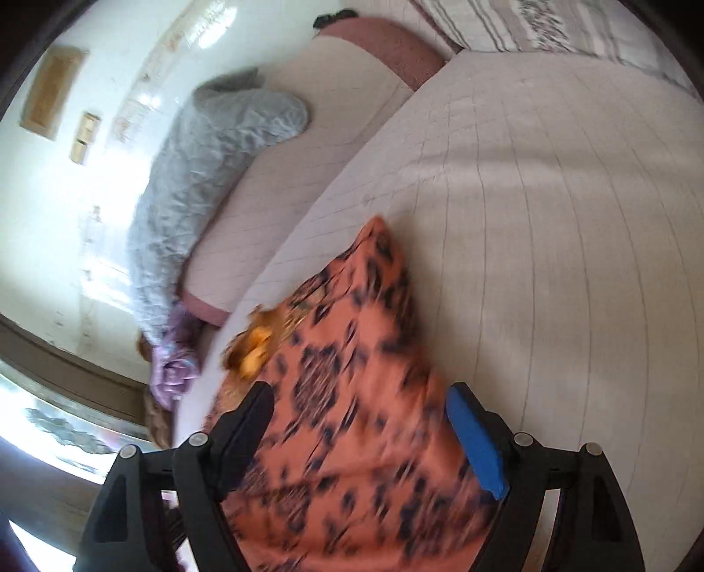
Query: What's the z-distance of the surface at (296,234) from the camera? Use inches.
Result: The surface at (296,234) sits about 13.7in away.
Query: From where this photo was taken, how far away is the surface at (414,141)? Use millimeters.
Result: Somewhere near 243mm.
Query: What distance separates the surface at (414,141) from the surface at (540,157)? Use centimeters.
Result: My estimate is 14.8cm.
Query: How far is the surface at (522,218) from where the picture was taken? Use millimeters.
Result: The camera is 131mm from the surface at (522,218).
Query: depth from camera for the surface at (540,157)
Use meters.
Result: Somewhere near 0.131m.
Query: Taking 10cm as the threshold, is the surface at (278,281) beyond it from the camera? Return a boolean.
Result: True
